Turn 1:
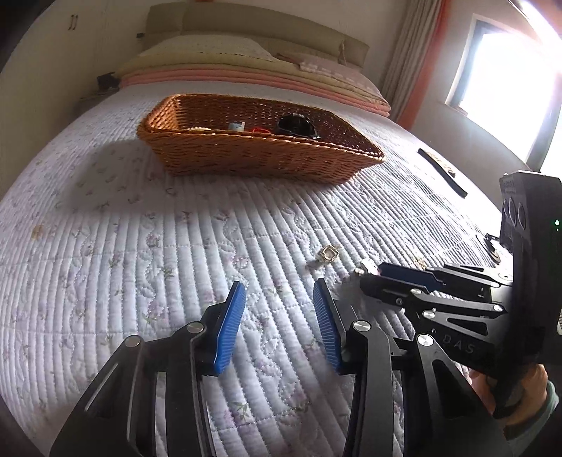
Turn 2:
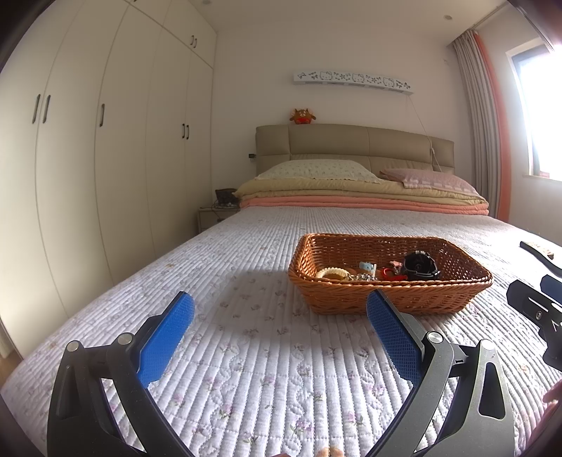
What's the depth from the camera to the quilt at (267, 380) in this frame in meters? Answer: 0.161
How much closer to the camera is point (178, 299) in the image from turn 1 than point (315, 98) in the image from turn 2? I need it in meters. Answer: 1.568
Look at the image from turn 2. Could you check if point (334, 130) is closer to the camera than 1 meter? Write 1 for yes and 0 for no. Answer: 0
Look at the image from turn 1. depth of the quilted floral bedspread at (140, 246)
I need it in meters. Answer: 0.143
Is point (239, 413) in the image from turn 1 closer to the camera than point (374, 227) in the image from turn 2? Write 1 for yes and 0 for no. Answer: 1
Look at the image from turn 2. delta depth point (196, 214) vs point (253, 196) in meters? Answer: 0.544
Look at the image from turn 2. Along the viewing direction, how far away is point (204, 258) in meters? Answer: 0.448
